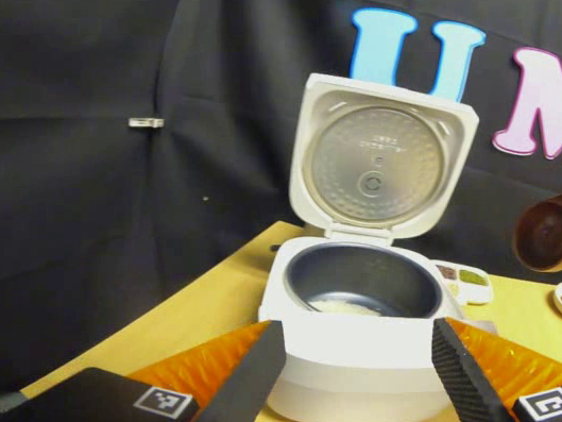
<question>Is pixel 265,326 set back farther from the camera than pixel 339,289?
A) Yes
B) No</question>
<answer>B) No</answer>
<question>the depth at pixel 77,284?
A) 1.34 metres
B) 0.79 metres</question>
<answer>B) 0.79 metres</answer>
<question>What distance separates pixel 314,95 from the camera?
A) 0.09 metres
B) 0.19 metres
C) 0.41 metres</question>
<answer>C) 0.41 metres</answer>
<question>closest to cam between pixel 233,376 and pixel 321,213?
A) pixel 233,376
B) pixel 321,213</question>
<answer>A) pixel 233,376</answer>
